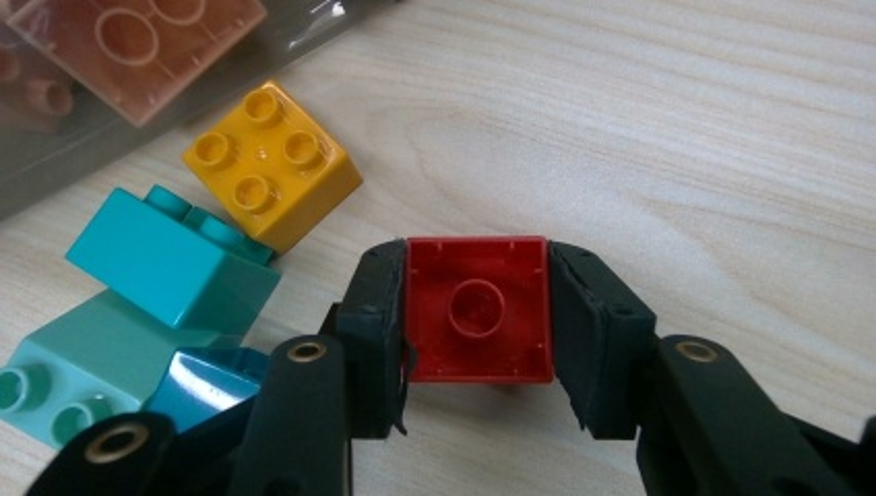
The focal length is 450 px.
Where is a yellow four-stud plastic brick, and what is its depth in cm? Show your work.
Location: (271, 160)
Endpoints: (228, 117), (320, 220)
Span in the image = sqrt((320 - 228)**2 + (220 - 117)**2) = 138 px
Actual span ~ 3.5 cm
Depth = focal length * actual span / span in the image = 450 * 3.5 / 138 = 11.4 cm
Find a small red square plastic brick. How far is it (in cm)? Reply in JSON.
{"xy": [476, 311], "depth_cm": 9.3}
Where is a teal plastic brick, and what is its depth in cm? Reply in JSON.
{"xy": [164, 265], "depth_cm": 9.6}
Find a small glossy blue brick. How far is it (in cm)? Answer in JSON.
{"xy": [211, 379], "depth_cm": 8.9}
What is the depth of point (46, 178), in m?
0.12
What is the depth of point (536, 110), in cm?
13.3
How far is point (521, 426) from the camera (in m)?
0.12
